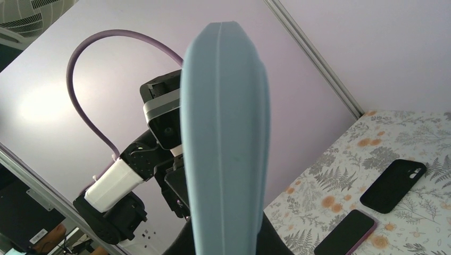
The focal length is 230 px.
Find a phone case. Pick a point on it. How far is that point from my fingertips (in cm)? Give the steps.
Where the fingertips would meet: at (231, 210), depth ≈ 9.5 cm
Phone case: at (381, 197), depth ≈ 52.4 cm
Forward = object depth - fingertip depth = 52.4 - 9.5 = 42.9 cm
Right of the fingertips ≈ 35.6 cm
Down from the fingertips ≈ 12.5 cm
Total distance = sqrt(forward^2 + right^2 + down^2) = sqrt(42.9^2 + 35.6^2 + 12.5^2) = 57.1 cm
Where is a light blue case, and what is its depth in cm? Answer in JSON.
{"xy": [224, 94], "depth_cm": 5.3}
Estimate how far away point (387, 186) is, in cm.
53.4
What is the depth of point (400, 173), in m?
0.537
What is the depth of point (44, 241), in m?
0.842
